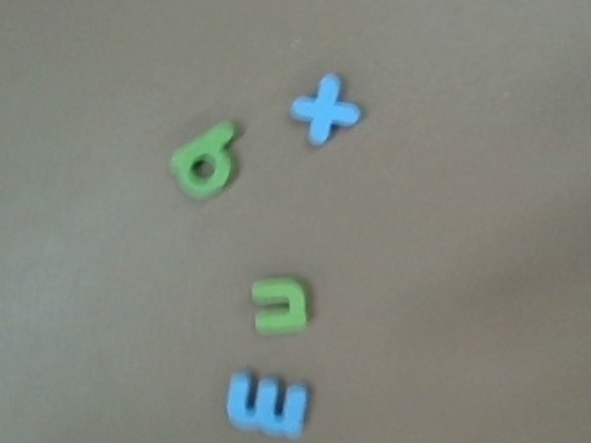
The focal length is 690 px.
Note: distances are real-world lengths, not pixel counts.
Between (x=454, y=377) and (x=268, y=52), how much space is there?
0.174 m

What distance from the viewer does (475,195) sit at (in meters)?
0.313

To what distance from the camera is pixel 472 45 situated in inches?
12.13

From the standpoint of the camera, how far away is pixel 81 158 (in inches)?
13.33

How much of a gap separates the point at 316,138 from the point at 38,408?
190 mm

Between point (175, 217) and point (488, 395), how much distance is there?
0.171 metres

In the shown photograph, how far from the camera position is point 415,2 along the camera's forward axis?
31.0 centimetres

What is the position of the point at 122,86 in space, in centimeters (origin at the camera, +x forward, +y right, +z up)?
(33.3, -7.7, 6.0)

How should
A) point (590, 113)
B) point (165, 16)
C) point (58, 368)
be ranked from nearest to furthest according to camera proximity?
point (590, 113)
point (165, 16)
point (58, 368)

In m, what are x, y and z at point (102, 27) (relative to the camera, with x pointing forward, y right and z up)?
(0.332, -0.085, 0.086)

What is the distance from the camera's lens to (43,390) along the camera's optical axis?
0.351m

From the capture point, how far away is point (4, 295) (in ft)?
1.146

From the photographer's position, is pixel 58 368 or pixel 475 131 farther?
pixel 58 368

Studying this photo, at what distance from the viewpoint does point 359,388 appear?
329 mm

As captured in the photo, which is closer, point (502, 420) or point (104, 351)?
point (502, 420)

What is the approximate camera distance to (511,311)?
0.315m

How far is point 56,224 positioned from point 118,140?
50 millimetres

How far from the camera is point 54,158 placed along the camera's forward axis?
0.340 metres

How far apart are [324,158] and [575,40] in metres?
0.125

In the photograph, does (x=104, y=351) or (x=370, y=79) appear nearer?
(x=370, y=79)

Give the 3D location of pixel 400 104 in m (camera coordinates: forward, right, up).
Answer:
(0.315, 0.048, 0.053)

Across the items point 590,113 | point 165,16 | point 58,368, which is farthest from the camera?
point 58,368

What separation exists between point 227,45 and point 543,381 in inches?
8.44
